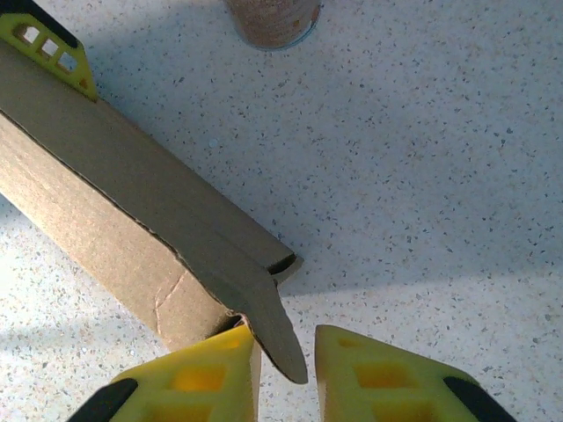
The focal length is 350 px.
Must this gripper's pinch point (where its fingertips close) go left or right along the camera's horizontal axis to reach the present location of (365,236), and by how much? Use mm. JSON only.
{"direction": "right", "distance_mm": 58}

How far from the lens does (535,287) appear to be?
0.228 meters

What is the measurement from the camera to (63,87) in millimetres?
192

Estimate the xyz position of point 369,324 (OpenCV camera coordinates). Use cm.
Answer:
(6.0, 7.7, 24.1)

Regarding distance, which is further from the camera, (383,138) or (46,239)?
(46,239)

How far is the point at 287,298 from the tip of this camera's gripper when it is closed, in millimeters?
161

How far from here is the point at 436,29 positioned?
26.1 centimetres

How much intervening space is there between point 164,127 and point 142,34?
91 millimetres

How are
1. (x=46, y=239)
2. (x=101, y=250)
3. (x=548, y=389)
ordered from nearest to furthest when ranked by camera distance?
(x=101, y=250) < (x=548, y=389) < (x=46, y=239)

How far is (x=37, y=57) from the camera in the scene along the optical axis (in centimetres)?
18.6

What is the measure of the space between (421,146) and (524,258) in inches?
4.08

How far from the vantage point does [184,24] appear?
0.294 meters

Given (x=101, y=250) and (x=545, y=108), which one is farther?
(x=545, y=108)

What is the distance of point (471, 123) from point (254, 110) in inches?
6.41

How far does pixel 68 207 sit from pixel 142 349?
0.585ft

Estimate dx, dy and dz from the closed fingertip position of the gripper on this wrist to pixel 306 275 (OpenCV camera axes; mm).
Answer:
(16, 10, 159)

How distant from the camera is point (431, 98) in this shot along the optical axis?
0.255 m

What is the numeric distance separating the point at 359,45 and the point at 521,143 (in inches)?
5.49

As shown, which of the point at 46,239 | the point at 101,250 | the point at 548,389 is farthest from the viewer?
the point at 46,239

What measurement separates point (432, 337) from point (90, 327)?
258mm

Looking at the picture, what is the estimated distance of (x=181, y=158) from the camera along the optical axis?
0.911ft

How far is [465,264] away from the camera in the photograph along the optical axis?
0.777ft

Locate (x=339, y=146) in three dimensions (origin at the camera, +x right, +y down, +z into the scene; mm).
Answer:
(43, -52, 260)

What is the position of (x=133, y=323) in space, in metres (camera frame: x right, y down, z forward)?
(-0.116, 0.084, 0.266)

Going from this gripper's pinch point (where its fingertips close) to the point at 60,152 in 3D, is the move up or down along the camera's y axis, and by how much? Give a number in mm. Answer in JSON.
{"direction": "up", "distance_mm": 57}

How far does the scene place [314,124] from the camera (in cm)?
26.6

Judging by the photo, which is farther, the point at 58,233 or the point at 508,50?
the point at 508,50
